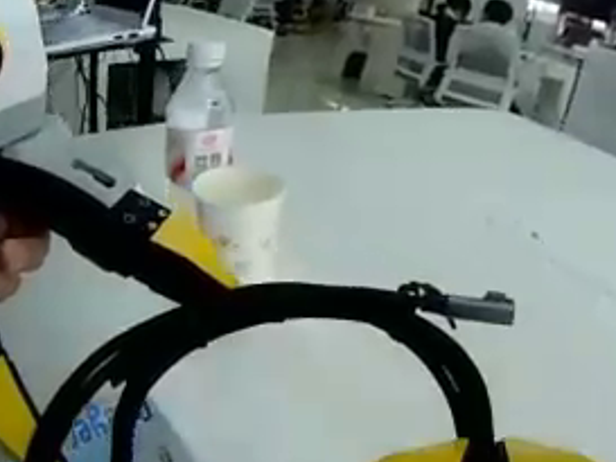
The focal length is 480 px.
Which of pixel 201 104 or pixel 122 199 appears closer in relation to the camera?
pixel 122 199

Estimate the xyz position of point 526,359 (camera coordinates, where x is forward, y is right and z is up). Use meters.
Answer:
(0.325, 0.160, -0.099)

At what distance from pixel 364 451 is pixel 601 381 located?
0.636 feet

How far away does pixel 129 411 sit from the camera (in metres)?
0.149

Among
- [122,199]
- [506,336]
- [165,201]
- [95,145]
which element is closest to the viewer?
[122,199]

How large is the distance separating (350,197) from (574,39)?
3605 mm

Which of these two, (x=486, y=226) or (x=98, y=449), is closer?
(x=98, y=449)

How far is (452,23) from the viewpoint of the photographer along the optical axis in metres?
3.157

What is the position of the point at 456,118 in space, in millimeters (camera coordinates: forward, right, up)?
(993, 318, 250)

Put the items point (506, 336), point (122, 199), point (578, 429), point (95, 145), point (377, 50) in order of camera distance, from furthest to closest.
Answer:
point (377, 50), point (95, 145), point (506, 336), point (578, 429), point (122, 199)

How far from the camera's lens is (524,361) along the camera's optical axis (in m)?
0.323

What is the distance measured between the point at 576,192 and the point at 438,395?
520 millimetres

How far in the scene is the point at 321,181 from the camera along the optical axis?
0.602 m

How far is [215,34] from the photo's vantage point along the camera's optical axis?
2115 millimetres

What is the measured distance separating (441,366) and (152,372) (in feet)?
0.334

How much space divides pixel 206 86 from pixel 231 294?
24.5 centimetres

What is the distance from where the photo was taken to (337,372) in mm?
313

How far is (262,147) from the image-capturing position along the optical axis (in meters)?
0.693

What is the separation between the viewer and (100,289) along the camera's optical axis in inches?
14.64

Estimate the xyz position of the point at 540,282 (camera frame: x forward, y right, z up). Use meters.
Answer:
(0.424, 0.224, -0.052)

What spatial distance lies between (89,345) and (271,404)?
0.468 feet

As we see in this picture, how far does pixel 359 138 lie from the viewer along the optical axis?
77.1 centimetres

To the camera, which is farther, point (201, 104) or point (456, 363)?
point (201, 104)
